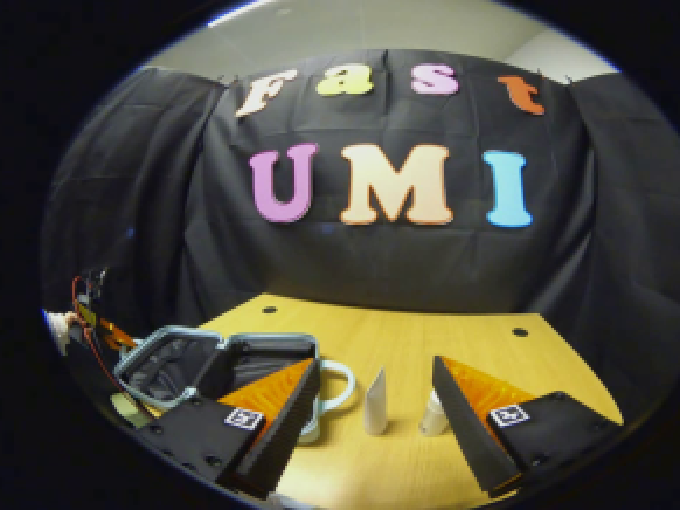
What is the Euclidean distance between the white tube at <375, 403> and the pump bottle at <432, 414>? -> About 8.9 centimetres.
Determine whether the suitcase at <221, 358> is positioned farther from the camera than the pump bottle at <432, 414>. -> Yes.
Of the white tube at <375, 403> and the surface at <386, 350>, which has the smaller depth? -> The white tube at <375, 403>.
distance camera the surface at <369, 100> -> About 72.6 centimetres.
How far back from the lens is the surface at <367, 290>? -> About 81.5 centimetres.
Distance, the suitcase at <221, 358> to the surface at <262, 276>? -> About 57.0 centimetres.
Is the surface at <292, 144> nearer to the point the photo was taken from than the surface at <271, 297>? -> Yes.
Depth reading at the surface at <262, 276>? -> About 96.0 centimetres.
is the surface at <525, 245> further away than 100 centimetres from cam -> No.
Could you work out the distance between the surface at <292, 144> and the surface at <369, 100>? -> About 37.9 centimetres.
